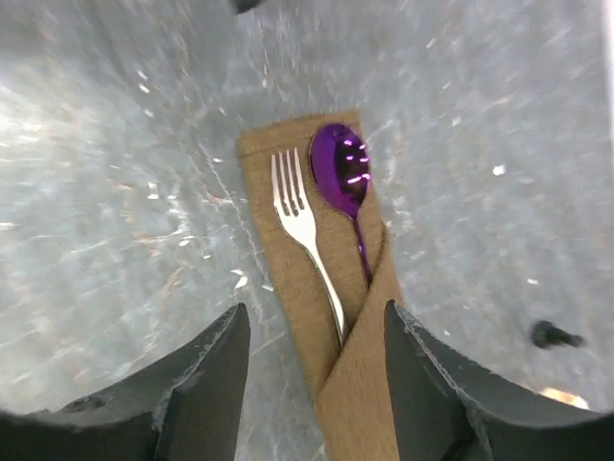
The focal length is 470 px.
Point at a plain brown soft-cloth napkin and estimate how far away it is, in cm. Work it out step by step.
Location: (345, 371)
Edge pixels: (290, 327), (401, 297)
Apparent size = √((401 − 290)² + (327 − 297)²) = 115 px
Actual size ≈ 7.8 cm
Depth = focal length × actual size ÷ apparent size = 470 × 7.8 ÷ 115 = 31.9 cm
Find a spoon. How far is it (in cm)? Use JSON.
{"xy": [338, 156], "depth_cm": 28.9}
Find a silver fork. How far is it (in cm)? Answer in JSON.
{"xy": [290, 200], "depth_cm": 28.9}
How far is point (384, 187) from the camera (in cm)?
33.4
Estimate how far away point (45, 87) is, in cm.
24.7
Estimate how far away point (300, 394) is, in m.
0.312
